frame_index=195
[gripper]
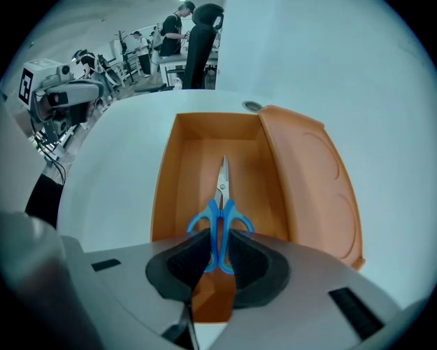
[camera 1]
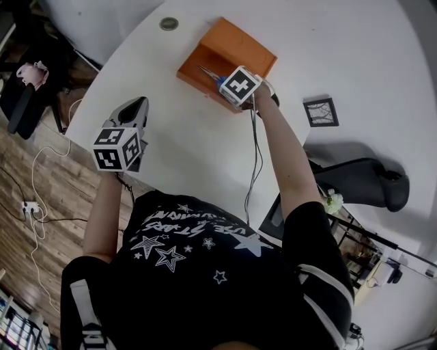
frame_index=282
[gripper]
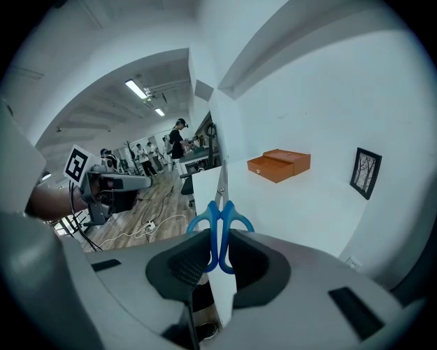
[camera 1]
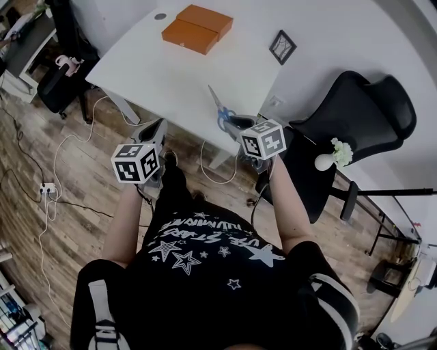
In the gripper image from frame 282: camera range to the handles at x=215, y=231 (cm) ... 11.0
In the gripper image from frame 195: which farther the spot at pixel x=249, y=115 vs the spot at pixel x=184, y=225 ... spot at pixel x=249, y=115
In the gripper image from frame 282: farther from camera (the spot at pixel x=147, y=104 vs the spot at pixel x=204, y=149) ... spot at pixel x=147, y=104
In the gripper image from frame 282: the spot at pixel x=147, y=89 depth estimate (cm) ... 237.1
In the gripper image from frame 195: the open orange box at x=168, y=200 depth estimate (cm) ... 11.9
